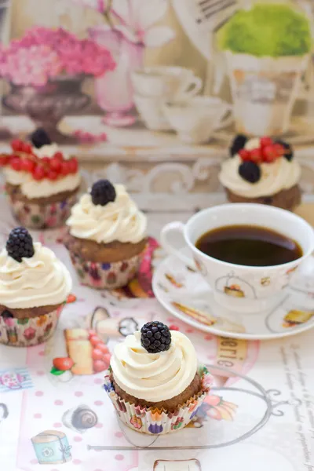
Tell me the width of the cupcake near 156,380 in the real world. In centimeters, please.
7.2 cm.
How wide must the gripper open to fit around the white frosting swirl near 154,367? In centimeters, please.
5.8 cm.
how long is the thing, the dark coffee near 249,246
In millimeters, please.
86 mm.
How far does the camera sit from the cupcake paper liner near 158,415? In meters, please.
0.657 m.
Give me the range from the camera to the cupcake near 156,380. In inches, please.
26.1 in.
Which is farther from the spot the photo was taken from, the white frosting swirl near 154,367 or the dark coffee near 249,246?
The dark coffee.
